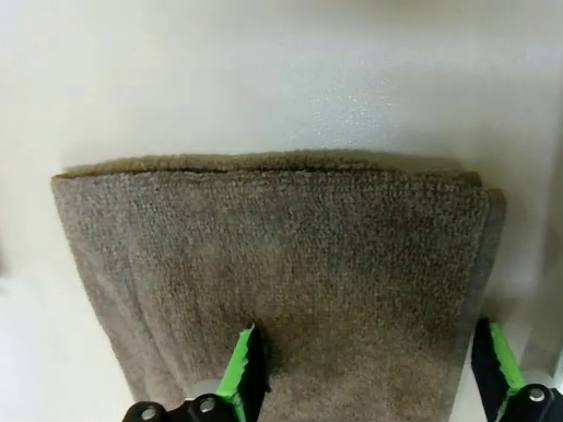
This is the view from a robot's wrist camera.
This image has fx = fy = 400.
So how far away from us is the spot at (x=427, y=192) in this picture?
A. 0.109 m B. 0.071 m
A.
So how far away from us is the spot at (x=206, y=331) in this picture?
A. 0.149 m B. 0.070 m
A.
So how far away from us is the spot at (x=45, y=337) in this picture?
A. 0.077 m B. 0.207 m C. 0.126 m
B.
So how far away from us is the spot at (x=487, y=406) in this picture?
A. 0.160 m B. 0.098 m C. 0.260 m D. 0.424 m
B.
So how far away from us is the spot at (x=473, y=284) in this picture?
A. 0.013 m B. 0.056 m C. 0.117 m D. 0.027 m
C.
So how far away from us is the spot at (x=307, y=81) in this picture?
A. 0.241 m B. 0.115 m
B.
